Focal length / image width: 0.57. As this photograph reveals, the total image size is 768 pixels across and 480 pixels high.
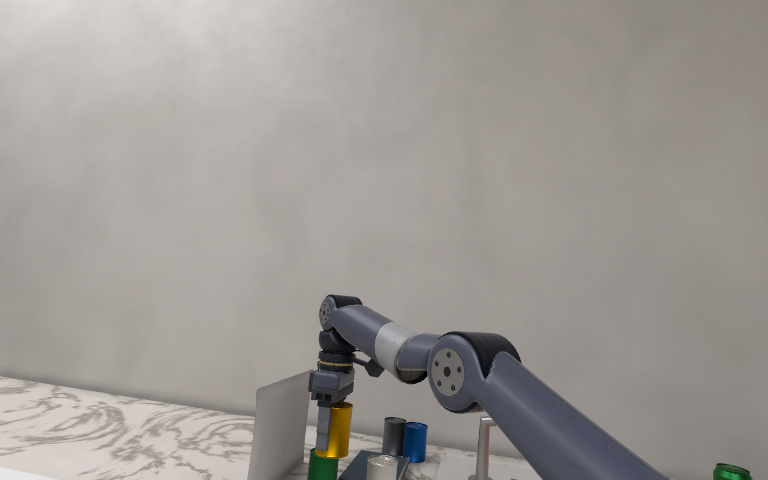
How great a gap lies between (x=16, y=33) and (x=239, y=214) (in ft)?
4.463

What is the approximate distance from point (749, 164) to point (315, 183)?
1283mm

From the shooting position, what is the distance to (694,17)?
133.8cm

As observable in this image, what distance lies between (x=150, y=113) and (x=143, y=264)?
22.63 inches

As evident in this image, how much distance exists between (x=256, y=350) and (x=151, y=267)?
50.2cm

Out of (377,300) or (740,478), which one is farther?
(377,300)

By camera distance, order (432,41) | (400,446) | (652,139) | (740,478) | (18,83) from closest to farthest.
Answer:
(740,478) → (400,446) → (652,139) → (432,41) → (18,83)

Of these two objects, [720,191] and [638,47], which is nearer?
[720,191]

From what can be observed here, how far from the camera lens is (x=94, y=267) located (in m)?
1.623

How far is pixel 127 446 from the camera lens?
1068 mm

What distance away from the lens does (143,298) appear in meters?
1.563

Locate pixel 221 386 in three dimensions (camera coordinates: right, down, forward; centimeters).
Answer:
(-53.3, 48.0, 145.5)

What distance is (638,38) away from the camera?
53.58 inches

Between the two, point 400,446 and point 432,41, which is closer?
point 400,446

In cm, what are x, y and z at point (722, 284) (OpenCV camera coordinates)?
(92.5, 12.2, 121.3)

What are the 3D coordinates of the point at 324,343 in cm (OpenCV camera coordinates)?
(-10.8, 18.8, 80.6)

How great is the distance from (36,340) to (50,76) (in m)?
1.053

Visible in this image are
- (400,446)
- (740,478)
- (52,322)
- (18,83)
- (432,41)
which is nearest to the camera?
(740,478)

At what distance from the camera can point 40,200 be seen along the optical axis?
5.640 feet

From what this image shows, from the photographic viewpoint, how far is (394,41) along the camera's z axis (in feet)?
4.998

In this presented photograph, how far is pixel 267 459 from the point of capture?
858 millimetres

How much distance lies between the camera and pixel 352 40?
155.6 centimetres

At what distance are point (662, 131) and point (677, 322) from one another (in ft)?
1.813
